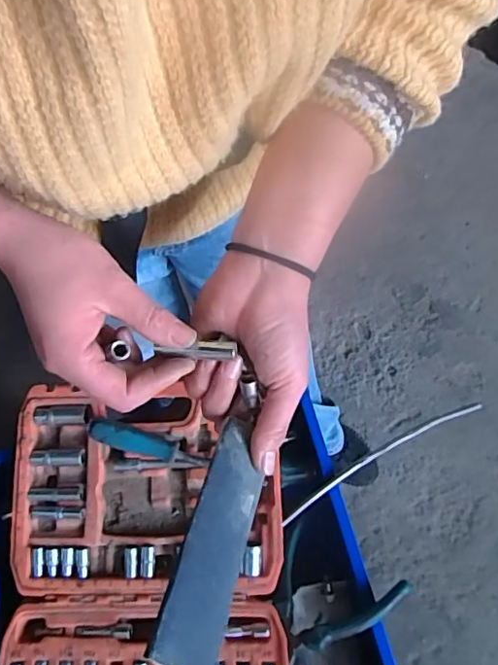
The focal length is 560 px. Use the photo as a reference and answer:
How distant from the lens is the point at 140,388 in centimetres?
31.8

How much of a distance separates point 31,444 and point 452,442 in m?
0.991

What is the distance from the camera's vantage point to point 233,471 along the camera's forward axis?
1.094 feet

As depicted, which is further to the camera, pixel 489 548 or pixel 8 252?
pixel 489 548

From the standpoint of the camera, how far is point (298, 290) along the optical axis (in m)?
0.341

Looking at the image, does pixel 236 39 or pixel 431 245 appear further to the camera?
pixel 431 245

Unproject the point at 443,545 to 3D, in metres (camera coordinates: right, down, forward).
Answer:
(0.403, 0.444, 1.184)

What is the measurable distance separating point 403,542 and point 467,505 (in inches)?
6.39

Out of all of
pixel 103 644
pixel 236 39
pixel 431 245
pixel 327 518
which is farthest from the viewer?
pixel 431 245

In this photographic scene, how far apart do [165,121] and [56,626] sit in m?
0.433

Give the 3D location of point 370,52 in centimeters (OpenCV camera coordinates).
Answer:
(6.5, -15.1, 30.4)

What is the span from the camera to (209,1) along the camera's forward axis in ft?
0.735

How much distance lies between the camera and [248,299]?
0.335 meters

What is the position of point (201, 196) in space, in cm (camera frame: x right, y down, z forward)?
(-3.7, -10.4, 42.8)

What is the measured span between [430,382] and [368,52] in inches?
43.10

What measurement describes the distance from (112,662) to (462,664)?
904 mm

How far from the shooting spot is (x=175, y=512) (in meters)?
0.524

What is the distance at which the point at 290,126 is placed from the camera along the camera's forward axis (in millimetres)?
325

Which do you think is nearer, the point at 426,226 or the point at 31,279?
the point at 31,279

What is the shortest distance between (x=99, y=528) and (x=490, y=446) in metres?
1.003

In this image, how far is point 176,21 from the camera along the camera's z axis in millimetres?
236

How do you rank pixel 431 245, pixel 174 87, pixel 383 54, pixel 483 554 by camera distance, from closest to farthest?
pixel 174 87 < pixel 383 54 < pixel 483 554 < pixel 431 245

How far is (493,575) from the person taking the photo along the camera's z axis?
3.819 feet
